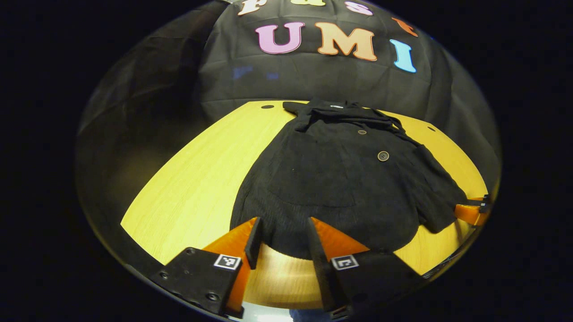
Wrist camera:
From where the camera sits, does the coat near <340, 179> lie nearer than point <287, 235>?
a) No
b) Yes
a) No
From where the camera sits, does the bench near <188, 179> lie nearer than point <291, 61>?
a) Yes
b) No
a) Yes
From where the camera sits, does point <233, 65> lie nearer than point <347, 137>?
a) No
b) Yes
a) No
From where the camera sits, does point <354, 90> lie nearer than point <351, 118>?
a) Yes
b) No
b) No
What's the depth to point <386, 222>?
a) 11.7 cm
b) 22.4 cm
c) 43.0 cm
a) 11.7 cm
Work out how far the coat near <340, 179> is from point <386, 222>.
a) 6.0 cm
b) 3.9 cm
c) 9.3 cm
c) 9.3 cm
